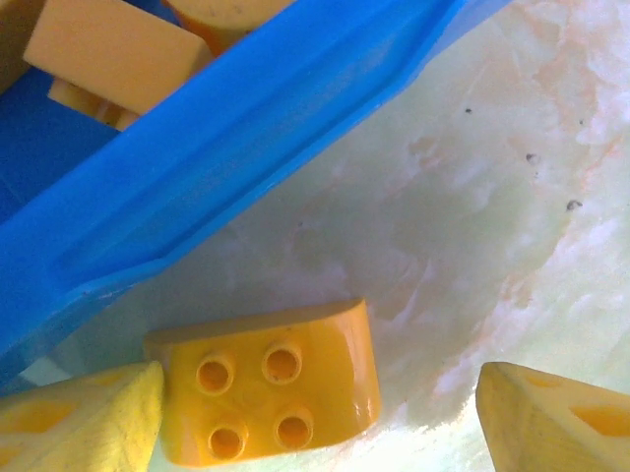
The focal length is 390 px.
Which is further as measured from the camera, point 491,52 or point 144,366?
point 491,52

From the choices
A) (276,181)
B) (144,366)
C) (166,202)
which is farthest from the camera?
(276,181)

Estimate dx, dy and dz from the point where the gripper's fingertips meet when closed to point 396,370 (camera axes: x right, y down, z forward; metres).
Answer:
(0.023, 0.010, 0.018)

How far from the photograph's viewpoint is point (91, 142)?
0.355 feet

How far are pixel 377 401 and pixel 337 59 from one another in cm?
8.1

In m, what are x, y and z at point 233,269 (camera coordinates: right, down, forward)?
(-0.024, 0.010, 0.112)

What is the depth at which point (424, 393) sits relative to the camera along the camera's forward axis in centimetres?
11.4

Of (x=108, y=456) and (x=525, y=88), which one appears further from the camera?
(x=525, y=88)

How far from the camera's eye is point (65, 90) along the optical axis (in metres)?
0.084

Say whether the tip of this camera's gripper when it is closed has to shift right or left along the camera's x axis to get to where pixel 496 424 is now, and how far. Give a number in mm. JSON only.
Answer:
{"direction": "right", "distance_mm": 39}

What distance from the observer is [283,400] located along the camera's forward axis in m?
0.093

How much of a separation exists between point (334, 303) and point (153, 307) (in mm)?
53

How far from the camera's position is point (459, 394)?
114 mm

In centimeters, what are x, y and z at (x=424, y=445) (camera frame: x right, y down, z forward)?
(3.3, 6.3, 11.4)

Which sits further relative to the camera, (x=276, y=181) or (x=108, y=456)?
(x=276, y=181)

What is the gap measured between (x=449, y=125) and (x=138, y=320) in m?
0.107

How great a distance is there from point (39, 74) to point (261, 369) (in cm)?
10.2

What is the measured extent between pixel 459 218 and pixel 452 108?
0.106ft

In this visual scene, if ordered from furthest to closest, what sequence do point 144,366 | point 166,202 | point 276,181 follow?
point 276,181 > point 144,366 > point 166,202

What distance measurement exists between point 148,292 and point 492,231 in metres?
0.102

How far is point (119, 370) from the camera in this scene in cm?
8.3

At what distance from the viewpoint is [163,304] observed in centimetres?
11.2

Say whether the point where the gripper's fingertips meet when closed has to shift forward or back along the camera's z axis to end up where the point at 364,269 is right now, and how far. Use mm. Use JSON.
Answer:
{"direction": "forward", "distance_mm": 18}

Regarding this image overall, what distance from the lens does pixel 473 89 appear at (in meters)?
0.112

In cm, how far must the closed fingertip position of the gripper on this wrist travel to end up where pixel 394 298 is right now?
3.1

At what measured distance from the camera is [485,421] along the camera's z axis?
0.090m

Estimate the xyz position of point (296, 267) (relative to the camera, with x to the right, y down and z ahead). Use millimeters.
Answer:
(-5, 9, 113)
